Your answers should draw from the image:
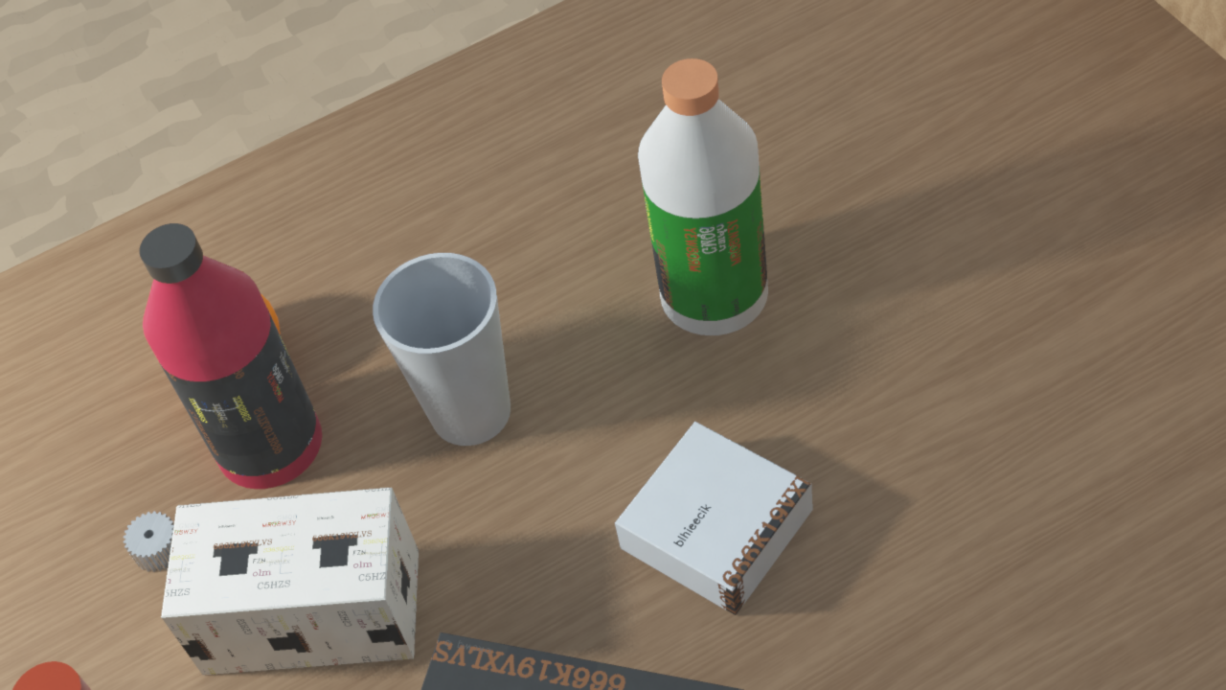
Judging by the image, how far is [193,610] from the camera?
35.73 inches

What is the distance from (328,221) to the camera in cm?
115.3

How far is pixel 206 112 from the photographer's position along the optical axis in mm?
2106

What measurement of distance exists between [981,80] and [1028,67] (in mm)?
33

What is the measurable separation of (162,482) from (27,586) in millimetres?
97

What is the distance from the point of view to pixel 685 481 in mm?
967

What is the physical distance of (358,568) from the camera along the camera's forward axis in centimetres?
91.1

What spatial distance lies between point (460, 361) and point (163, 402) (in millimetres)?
236

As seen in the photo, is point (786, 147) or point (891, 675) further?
point (786, 147)

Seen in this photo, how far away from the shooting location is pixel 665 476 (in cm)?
97.1

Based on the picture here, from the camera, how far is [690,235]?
0.984 meters

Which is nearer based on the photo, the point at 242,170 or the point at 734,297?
the point at 734,297

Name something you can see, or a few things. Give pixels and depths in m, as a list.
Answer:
- cup (442, 317): 1.016 m

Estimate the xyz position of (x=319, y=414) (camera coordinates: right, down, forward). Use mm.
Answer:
(-180, 43, 1061)

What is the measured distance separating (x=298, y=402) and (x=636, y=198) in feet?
0.881

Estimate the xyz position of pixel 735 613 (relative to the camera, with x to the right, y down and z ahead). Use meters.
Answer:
(0.067, 0.147, 0.946)

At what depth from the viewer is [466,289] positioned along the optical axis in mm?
995
